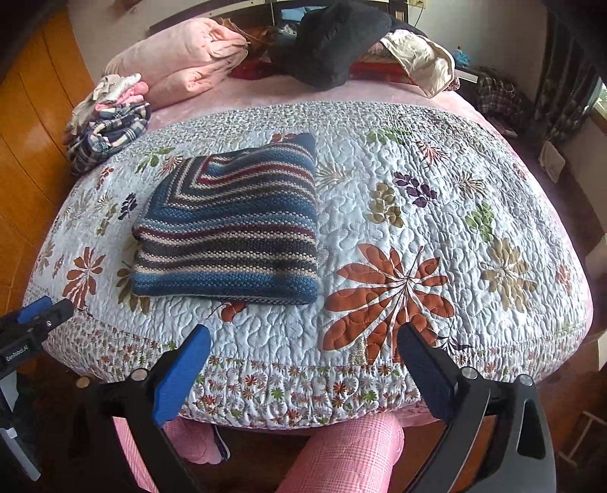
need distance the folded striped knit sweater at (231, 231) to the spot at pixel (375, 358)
The segment joining the folded striped knit sweater at (231, 231) and the spot at pixel (375, 358) has a length of 8.8in.

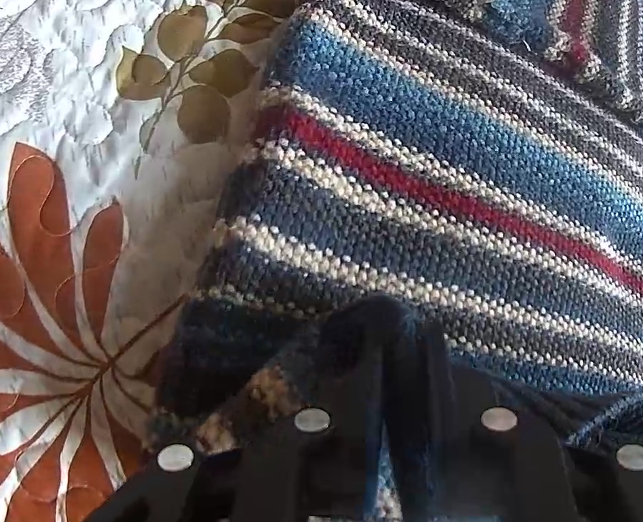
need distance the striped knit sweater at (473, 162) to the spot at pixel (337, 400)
The segment joining the striped knit sweater at (473, 162) and the spot at pixel (337, 400) has a length of 4.6in.

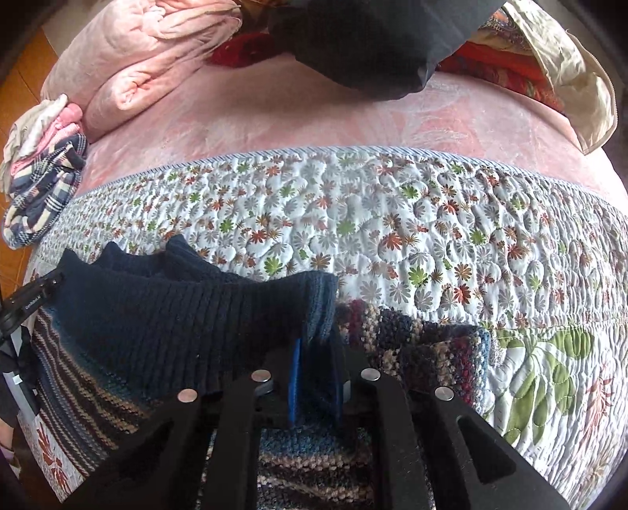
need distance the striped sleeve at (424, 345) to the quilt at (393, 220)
The segment joining the striped sleeve at (424, 345) and the quilt at (393, 220) has a length of 3.7in.

